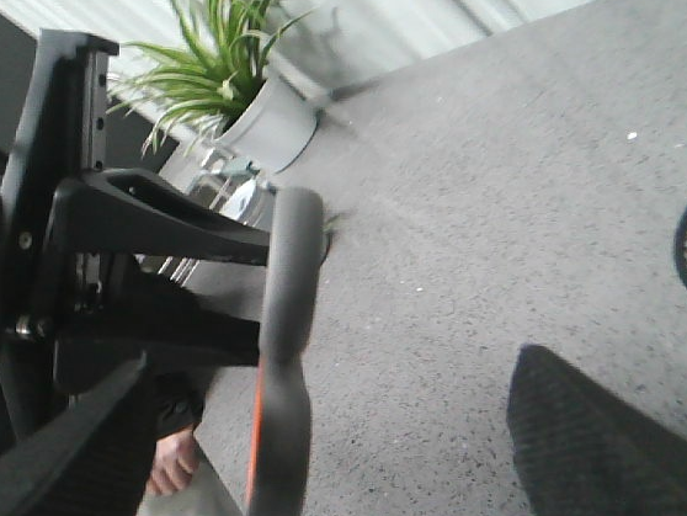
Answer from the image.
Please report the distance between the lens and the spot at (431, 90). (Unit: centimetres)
83.7
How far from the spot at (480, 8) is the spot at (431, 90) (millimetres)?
126
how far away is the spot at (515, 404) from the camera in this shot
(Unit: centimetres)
11.7
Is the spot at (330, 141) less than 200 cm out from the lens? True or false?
True
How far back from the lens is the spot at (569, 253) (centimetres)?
45.8
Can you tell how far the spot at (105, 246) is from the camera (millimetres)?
207
